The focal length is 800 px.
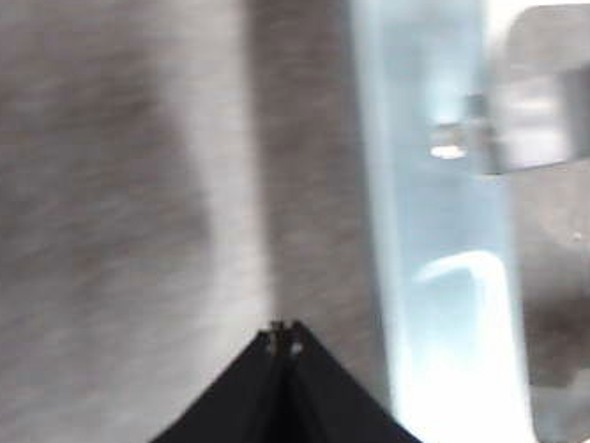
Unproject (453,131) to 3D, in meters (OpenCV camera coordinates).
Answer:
(0.036, -0.021, 0.183)

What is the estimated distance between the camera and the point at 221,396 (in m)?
0.103

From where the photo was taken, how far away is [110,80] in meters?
0.152

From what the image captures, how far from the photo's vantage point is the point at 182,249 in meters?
0.163

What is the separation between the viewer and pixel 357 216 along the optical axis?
0.616ft

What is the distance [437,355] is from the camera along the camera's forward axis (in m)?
0.184

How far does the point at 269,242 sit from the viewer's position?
0.175 metres

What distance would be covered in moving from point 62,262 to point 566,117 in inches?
5.33

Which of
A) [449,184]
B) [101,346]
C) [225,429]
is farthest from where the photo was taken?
[449,184]

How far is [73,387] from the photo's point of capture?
0.501ft

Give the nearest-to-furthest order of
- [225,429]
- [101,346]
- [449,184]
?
[225,429], [101,346], [449,184]

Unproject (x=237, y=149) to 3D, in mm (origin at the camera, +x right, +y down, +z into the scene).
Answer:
(-12, -15, 168)

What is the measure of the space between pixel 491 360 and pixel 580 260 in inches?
1.86

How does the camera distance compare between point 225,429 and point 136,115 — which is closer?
point 225,429

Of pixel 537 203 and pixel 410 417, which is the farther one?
pixel 537 203

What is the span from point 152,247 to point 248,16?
5.3 centimetres

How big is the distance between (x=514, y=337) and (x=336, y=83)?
7.5 cm

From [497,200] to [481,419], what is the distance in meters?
0.052

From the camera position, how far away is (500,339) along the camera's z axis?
0.192 m

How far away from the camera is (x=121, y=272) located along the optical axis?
0.512 ft

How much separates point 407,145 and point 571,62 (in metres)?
0.065

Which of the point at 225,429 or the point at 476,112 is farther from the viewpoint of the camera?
the point at 476,112

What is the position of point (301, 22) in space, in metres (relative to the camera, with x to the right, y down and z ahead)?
(0.001, -0.044, 0.175)
